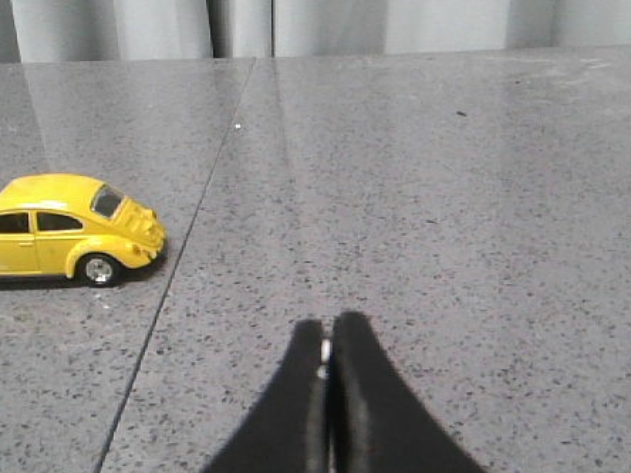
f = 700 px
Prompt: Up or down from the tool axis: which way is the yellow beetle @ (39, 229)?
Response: down

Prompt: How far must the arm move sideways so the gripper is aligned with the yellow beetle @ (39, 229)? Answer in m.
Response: 0.128 m to the left

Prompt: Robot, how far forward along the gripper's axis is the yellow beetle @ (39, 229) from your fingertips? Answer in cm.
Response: ~17.9 cm

